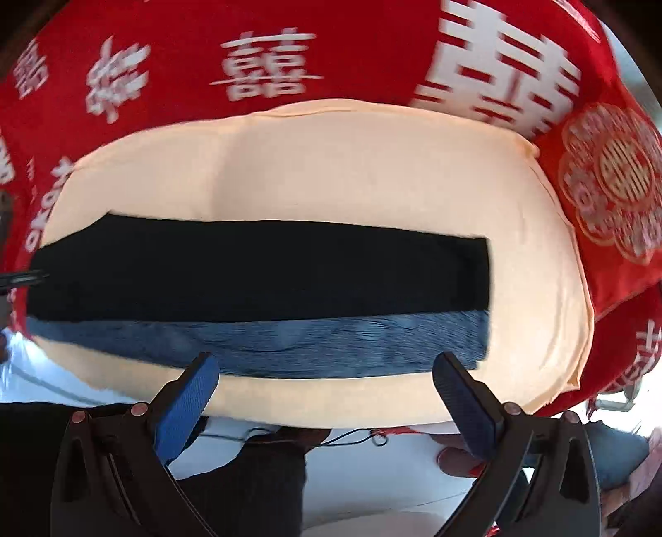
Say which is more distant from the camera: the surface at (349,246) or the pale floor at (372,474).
pale floor at (372,474)

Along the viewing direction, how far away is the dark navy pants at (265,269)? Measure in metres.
0.277

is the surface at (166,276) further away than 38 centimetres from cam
No.

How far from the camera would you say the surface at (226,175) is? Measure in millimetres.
328

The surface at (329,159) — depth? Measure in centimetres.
33.0

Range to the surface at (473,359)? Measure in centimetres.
22.7

